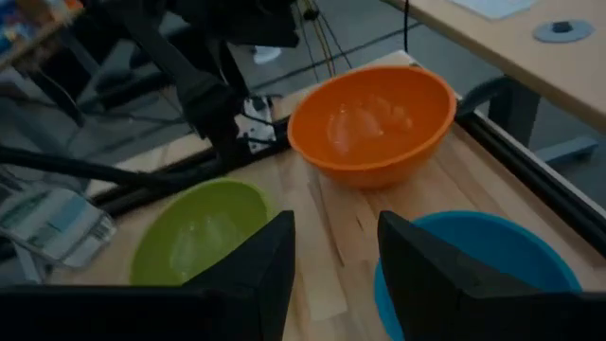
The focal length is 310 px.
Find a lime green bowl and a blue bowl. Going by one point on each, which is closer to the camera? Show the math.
Lime green bowl: pixel (220, 211), depth ≈ 44.7 cm
Blue bowl: pixel (499, 242), depth ≈ 28.7 cm
Comparison: 28.7 < 44.7
Answer: blue bowl
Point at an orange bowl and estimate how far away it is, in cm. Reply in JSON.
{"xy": [369, 124], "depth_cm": 51.3}
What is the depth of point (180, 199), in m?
0.43
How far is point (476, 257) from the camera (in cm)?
30.0
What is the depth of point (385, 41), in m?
2.18
